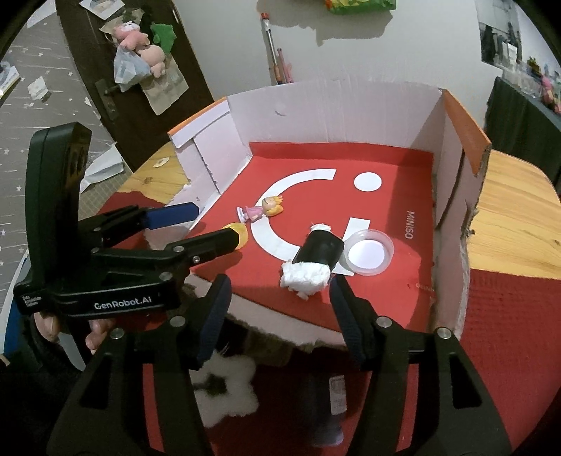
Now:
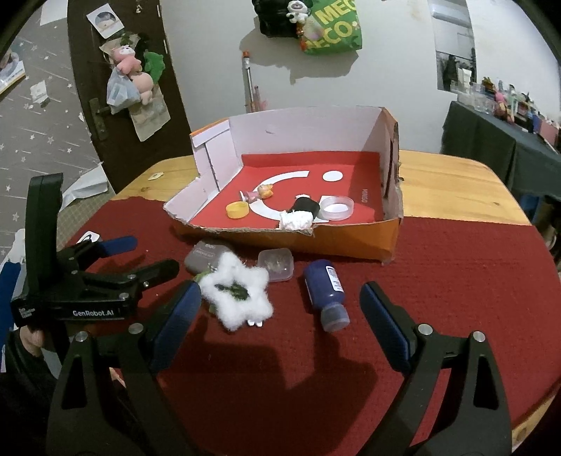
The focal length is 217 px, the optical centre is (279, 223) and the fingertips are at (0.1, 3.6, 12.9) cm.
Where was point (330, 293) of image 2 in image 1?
[327, 415]
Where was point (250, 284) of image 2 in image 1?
[230, 377]
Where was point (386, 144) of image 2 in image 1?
[445, 143]
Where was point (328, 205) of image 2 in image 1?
[356, 242]
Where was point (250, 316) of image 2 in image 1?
[229, 412]
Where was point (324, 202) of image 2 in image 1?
[351, 239]
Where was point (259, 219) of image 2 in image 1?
[260, 254]
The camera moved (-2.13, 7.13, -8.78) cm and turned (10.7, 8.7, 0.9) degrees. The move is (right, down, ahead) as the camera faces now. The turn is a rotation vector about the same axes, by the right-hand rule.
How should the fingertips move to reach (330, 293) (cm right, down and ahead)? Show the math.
Match in image 1: (327, 415)
Lens distortion: too large to triangulate
Depth by eye ≈ 15.4 cm
Right of the camera ≈ 3.9 cm
Down from the camera ≈ 5.3 cm
Offset = (right, down, depth) - fingertips = (3.9, 5.3, 15.4) - (0.1, 3.6, 12.9) = (3.8, 1.7, 2.5) cm
Between the fingers? no
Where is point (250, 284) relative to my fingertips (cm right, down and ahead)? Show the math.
Match in image 1: (230, 377)
Lens distortion: too large to triangulate
Depth by eye ≈ 17.1 cm
Right of the camera ≈ -2.4 cm
Down from the camera ≈ 5.0 cm
Offset = (right, down, depth) - fingertips = (-2.4, 5.0, 17.1) - (0.1, 3.6, 12.9) = (-2.5, 1.4, 4.2) cm
Between the fingers? no
